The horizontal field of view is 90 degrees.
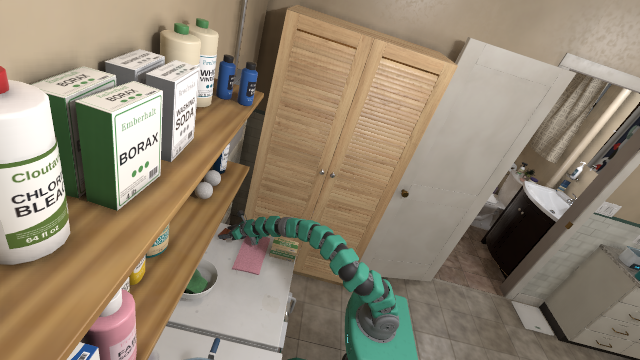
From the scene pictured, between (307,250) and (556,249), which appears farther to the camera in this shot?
(556,249)

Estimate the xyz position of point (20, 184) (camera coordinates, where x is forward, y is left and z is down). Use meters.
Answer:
(0.408, 0.380, 0.006)

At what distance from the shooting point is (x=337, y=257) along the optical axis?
1239mm

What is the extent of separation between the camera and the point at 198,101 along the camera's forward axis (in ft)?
3.426

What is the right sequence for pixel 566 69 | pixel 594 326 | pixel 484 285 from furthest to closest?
pixel 484 285
pixel 594 326
pixel 566 69

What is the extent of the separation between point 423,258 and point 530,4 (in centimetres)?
201.9

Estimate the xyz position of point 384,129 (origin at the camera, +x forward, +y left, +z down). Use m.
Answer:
(1.944, -0.389, -0.305)

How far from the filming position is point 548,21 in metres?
1.961

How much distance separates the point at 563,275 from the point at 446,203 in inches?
60.56

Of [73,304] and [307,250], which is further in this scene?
[307,250]

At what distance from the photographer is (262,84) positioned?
228.8 centimetres

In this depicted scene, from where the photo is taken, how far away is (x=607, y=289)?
103.76 inches

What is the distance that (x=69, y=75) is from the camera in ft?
1.846

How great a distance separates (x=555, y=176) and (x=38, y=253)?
14.061 feet

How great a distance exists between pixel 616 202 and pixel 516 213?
0.869m

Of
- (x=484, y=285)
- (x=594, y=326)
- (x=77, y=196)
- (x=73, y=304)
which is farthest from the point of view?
(x=484, y=285)

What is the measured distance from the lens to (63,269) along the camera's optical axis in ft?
1.580

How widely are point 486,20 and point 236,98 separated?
168.4cm

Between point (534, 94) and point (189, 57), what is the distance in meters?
2.143

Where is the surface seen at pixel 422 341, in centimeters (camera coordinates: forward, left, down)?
(250.3, -79.6, 125.5)

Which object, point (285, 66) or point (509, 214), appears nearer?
point (285, 66)

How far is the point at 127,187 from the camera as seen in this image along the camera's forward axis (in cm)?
61.0

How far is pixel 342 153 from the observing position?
2.039 m
